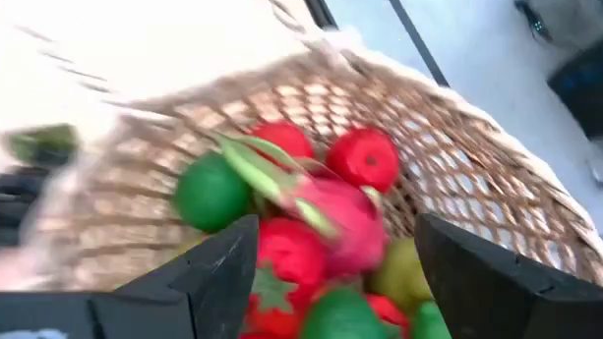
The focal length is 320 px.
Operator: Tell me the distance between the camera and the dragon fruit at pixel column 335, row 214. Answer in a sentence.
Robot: From the lens, the dragon fruit at pixel column 335, row 214 is about 0.254 m away.
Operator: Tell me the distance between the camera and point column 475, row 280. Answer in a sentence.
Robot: From the lens, point column 475, row 280 is about 0.073 m away.
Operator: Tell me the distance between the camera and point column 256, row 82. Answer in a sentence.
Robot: From the lens, point column 256, row 82 is about 0.177 m away.
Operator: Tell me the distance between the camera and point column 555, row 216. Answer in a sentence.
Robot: From the lens, point column 555, row 216 is about 0.158 m away.
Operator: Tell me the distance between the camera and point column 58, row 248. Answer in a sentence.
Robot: From the lens, point column 58, row 248 is about 0.150 m away.
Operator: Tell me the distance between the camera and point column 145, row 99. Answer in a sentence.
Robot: From the lens, point column 145, row 99 is about 0.152 m away.
